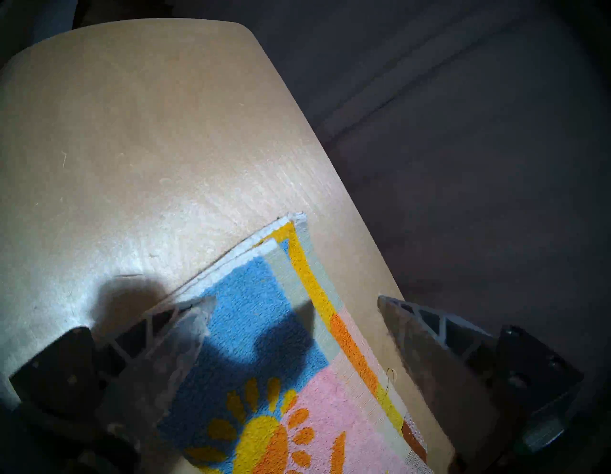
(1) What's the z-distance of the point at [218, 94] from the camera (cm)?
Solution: Estimated at 20.6 centimetres.
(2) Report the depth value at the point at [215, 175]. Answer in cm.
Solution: The depth is 18.4 centimetres.
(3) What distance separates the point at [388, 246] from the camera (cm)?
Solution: Close to 91.5 centimetres.
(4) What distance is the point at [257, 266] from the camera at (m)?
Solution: 0.150 metres, roughly.
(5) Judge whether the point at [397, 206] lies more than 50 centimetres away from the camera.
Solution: yes
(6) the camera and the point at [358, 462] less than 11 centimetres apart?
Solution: no
